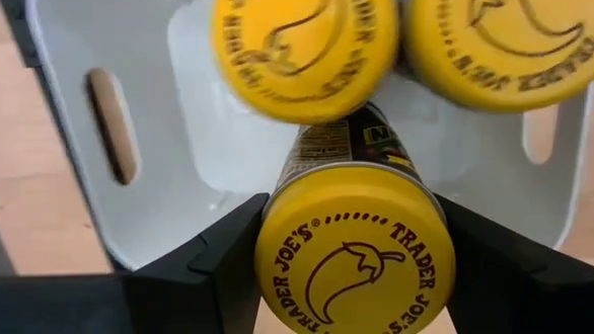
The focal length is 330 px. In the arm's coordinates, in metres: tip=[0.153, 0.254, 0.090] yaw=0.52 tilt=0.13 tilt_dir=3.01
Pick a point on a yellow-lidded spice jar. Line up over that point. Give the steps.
Yellow-lidded spice jar: at (355, 248)
Where the gripper would land: (342, 212)
Error right in the image: about 0.004 m
Error up in the image: about 0.008 m, ignoring height (the point only appears below the landing spot because of the viewpoint)
Image right, in the arm's axes = (cos(yaw), sin(yaw)) = (cos(0.52), sin(0.52)) = (0.868, 0.497)
Image up, in the arm's axes = (-sin(yaw), cos(yaw)) = (-0.497, 0.868)
Move = error right * image right + error up * image up = 0.004 * (0.868, 0.497) + 0.008 * (-0.497, 0.868) = (-0.001, 0.009) m
Target = tip + move = (0.153, 0.254) + (-0.001, 0.009) = (0.152, 0.263) m
Length of the move = sqrt((-0.001)^2 + 0.009^2) = 0.009 m
Lined up to begin with (within 0.02 m)? 0.009 < 0.02, so yes
